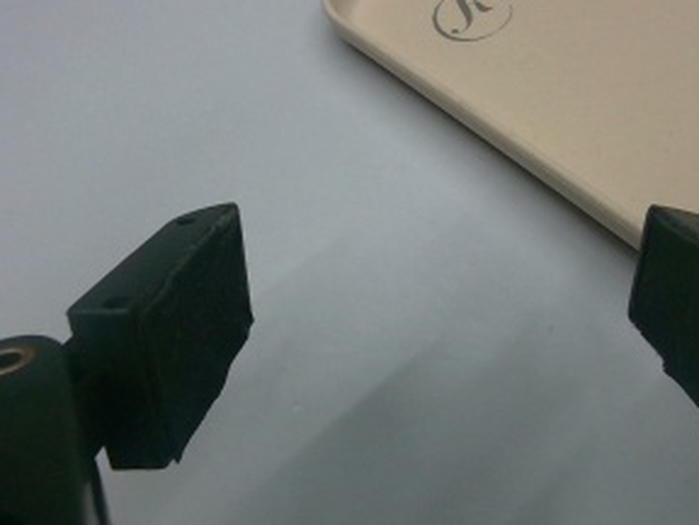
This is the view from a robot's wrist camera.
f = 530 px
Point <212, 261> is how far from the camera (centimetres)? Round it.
9
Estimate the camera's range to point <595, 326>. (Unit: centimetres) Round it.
12
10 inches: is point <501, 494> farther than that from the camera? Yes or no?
no
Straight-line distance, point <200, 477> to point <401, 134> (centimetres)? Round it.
11
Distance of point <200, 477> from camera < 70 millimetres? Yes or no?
no
